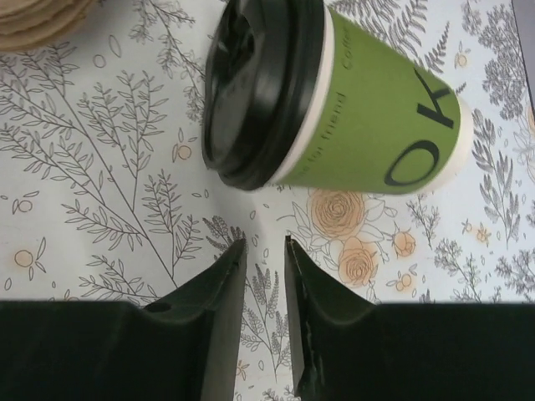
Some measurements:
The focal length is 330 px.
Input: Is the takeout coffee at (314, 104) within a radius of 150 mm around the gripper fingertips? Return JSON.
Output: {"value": true}
